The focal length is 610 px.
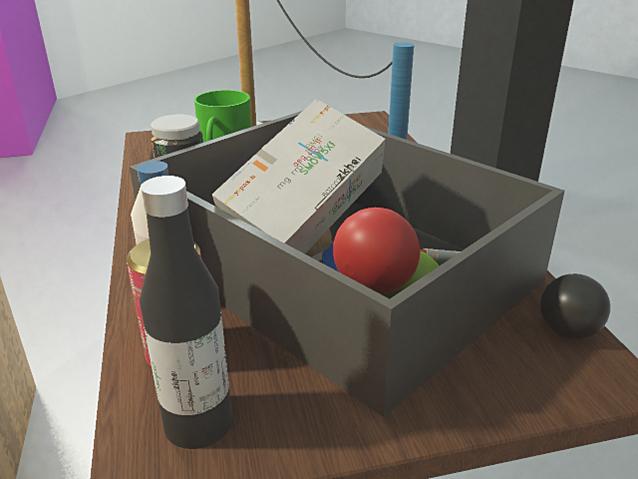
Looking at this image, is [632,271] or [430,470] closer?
[430,470]

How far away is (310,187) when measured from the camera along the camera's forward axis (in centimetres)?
62.8

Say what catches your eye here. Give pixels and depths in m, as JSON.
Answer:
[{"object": "box", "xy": [304, 177], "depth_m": 0.635}, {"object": "ball", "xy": [575, 305], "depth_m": 0.595}, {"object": "bottle", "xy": [182, 323], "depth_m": 0.446}]

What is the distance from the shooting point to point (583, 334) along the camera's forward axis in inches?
23.85

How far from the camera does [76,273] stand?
1.83 meters

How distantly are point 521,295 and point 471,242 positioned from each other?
4.32 inches

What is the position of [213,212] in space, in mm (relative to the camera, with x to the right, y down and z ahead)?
(-108, -28, 623)

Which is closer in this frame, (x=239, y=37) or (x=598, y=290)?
(x=598, y=290)

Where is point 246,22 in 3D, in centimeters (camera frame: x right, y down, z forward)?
(-12.3, -36.8, 102.9)

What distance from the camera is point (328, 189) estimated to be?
626mm

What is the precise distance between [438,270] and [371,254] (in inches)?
2.34

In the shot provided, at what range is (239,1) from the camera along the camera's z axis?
1.01 metres

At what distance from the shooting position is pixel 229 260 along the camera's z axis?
635 mm

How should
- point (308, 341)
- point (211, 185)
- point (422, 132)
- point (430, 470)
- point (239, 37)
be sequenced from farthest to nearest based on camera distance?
point (422, 132), point (239, 37), point (211, 185), point (308, 341), point (430, 470)

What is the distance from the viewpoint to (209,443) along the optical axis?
51.4 cm

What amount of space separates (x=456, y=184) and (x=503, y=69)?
125.3 centimetres

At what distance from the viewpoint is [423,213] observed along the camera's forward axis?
0.81 m

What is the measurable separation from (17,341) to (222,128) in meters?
0.74
